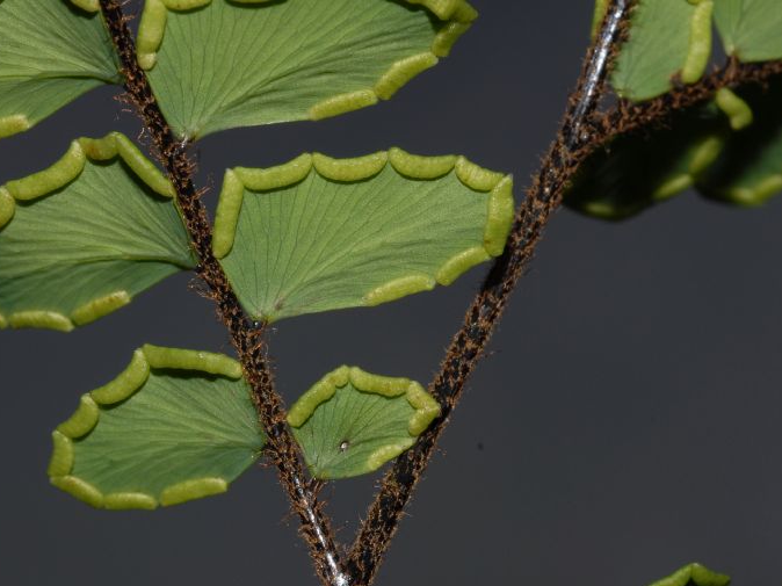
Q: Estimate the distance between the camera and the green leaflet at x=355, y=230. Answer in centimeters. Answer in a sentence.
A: The green leaflet at x=355, y=230 sits about 11 cm away.
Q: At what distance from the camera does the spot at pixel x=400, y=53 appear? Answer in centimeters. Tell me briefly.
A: Looks like 10 cm.
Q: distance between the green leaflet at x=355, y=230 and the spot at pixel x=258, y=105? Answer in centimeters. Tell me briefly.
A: Roughly 1 cm in a straight line.
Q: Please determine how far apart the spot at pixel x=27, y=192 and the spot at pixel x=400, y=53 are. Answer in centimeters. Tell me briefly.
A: Roughly 2 cm in a straight line.
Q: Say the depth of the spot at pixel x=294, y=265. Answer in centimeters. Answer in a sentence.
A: I'd say 11 cm.
